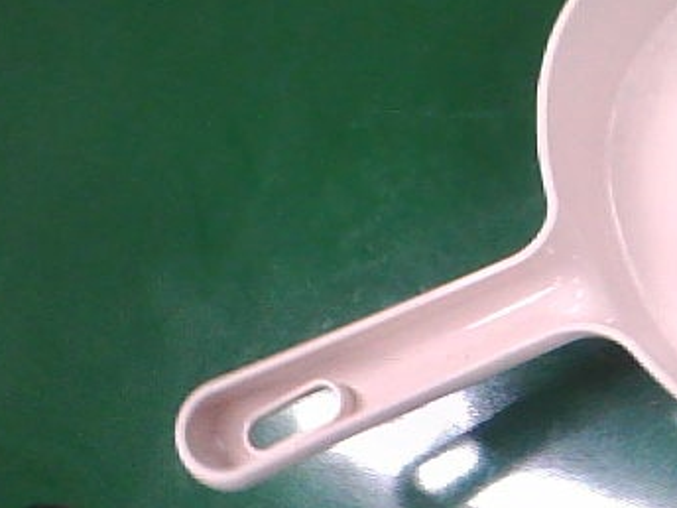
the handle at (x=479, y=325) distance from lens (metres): 0.275
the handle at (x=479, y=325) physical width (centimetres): 2.9
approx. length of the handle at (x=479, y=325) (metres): 0.121
